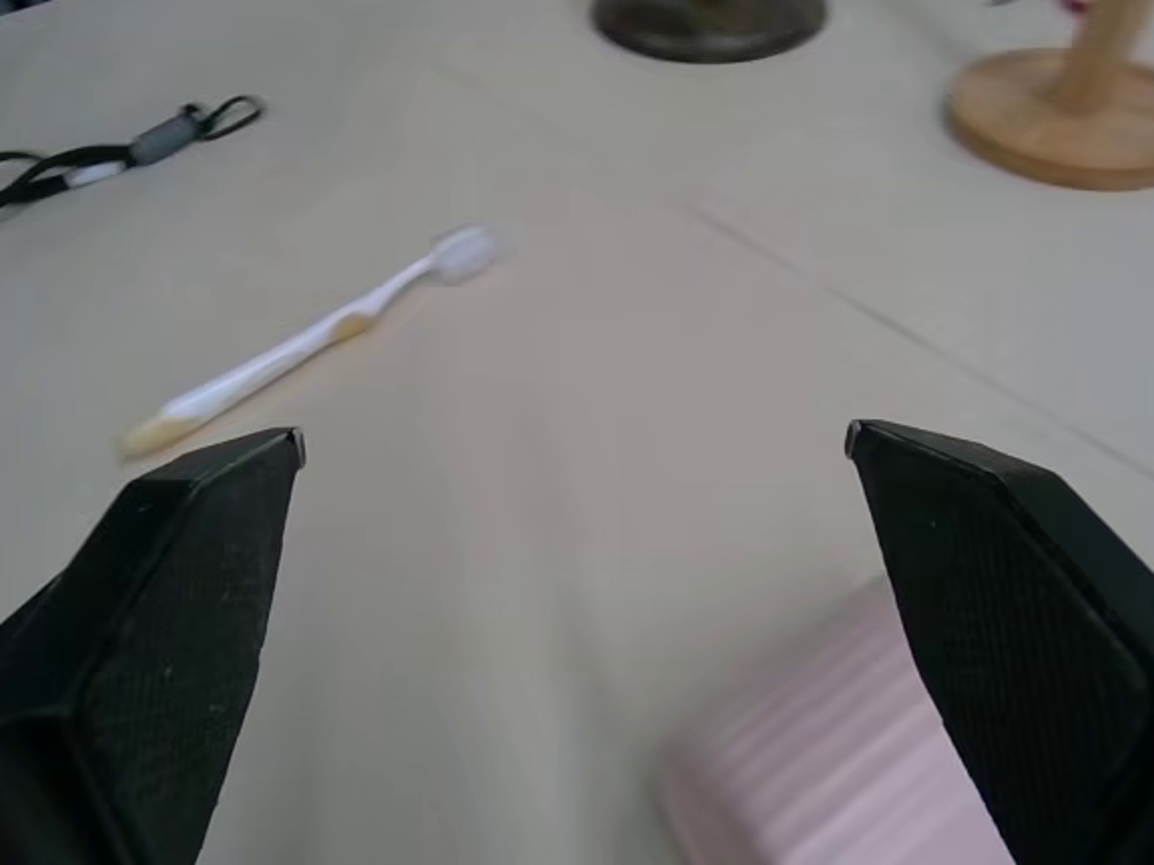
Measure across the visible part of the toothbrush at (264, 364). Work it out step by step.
True size ≈ 18.1 cm
Edge pixels: (121, 444), (493, 237)
Apparent size = √((493 - 121)² + (444 - 237)²) = 426 px
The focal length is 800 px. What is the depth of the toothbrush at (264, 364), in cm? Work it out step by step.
Depth = focal length × true size / apparent size = 800 × 18.1 / 426 = 34.0 cm
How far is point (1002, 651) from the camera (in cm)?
7.1
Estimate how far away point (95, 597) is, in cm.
6.2
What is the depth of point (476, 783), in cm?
21.7
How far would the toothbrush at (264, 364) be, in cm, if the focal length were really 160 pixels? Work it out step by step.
Depth = focal length × true size / apparent size = 160 × 18.1 / 426 = 6.8 cm
